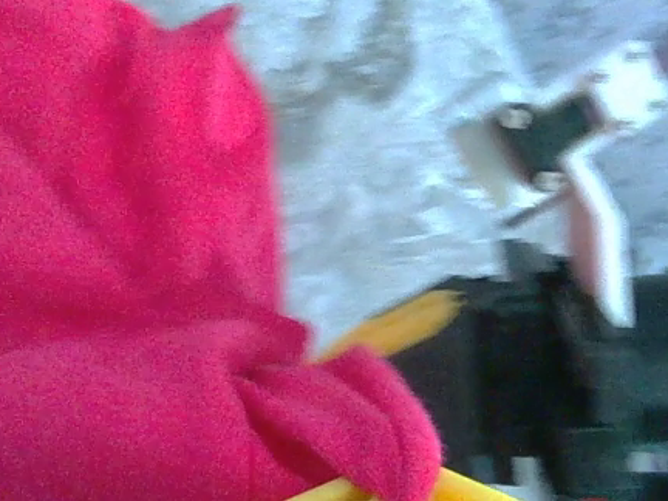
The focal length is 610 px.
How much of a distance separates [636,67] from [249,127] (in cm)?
17.8

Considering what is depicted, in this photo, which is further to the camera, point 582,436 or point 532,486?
point 532,486

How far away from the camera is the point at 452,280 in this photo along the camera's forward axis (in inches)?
8.32

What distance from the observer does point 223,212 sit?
24.3 cm

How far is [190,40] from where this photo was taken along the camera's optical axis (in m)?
0.260

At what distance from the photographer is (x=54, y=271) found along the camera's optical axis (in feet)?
0.609

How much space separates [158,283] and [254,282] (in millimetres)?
49

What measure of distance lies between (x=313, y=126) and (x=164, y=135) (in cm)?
11.9

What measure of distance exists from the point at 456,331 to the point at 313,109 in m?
0.206

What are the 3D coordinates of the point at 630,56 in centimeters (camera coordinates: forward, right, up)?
(14.3, 7.2, 4.8)

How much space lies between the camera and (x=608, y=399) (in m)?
0.144

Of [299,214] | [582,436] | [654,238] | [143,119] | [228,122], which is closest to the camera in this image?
[582,436]

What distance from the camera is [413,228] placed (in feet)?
1.244

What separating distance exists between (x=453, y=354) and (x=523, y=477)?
48 mm

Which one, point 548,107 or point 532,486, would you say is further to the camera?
point 532,486

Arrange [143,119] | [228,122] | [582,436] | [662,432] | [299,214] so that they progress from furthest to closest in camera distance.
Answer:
[299,214] > [228,122] > [143,119] > [662,432] > [582,436]

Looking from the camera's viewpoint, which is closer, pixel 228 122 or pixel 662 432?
pixel 662 432

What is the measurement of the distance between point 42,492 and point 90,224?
0.110 meters

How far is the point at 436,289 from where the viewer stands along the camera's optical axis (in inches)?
8.20

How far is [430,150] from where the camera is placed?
411mm

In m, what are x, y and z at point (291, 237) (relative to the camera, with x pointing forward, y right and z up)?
(0.312, -0.021, 0.006)

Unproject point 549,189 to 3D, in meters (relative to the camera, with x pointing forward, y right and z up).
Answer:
(0.161, 0.059, 0.017)

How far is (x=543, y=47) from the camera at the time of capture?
578 millimetres
